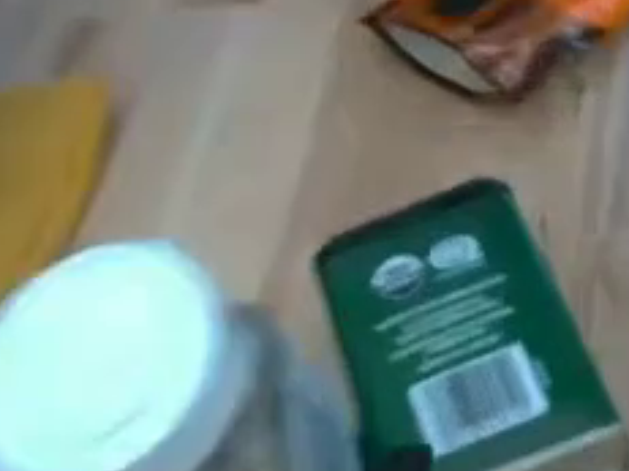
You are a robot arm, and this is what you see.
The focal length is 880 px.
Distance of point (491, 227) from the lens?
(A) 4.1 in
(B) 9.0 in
B
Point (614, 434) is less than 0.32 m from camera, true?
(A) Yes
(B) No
A
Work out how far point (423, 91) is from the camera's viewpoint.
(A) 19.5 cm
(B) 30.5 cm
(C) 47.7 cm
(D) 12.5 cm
B
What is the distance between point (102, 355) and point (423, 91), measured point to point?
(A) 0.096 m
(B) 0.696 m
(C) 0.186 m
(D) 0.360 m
C
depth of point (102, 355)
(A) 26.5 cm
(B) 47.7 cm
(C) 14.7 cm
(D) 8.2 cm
C
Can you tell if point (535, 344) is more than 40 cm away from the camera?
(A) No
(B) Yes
A
